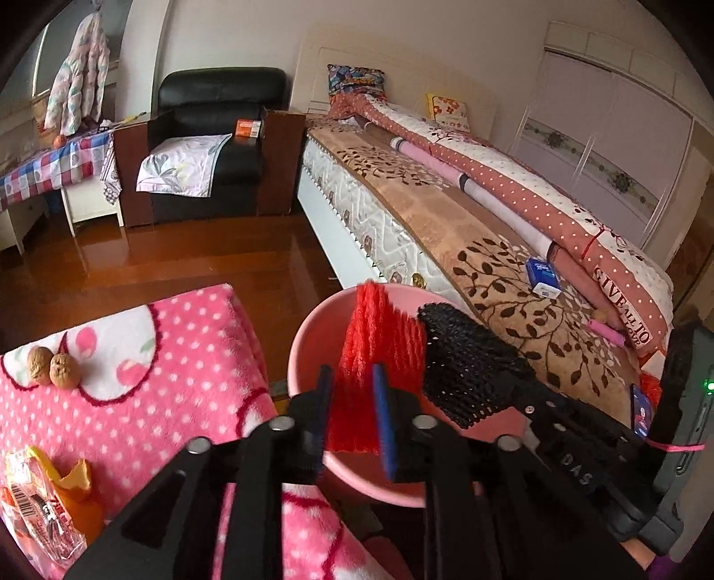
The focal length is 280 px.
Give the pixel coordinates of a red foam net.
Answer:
(379, 339)

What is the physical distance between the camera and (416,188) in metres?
0.639

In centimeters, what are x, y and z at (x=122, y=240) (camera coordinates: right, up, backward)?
(-115.8, 30.9, -98.0)

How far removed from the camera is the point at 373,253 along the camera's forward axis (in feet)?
2.323

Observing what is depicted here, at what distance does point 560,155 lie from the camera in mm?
1827

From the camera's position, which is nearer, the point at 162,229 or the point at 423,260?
the point at 423,260

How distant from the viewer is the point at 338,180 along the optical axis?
2.818 ft

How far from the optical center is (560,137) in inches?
68.85

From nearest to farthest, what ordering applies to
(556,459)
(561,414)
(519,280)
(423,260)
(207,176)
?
(556,459)
(561,414)
(519,280)
(423,260)
(207,176)

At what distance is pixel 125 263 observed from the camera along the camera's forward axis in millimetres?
894

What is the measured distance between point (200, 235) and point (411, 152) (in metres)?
0.990

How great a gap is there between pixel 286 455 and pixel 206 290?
23.3cm

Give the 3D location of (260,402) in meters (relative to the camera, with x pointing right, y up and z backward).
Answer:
(-0.075, -0.079, -0.200)

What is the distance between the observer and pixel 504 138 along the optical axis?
2114 millimetres

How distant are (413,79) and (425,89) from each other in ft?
0.427

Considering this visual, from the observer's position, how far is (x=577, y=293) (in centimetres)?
45.1

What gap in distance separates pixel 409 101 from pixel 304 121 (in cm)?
104.2

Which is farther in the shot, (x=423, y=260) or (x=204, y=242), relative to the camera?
(x=204, y=242)
